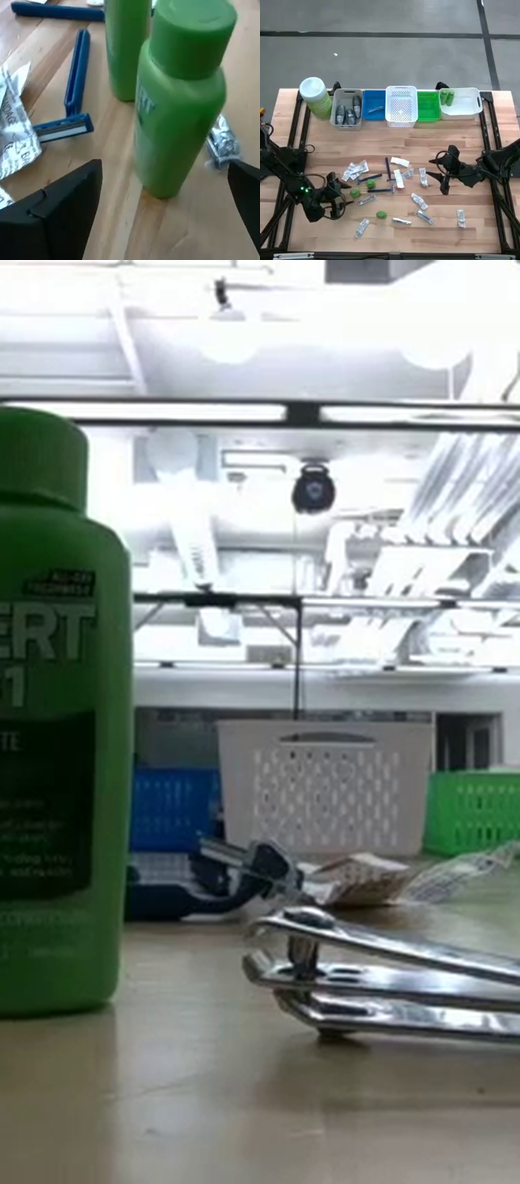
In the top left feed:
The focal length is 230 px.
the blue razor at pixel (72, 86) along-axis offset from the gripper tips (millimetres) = 70
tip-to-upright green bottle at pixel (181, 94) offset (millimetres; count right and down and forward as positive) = (2, -42, -25)
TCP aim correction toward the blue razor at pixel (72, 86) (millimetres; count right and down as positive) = (-60, -29)
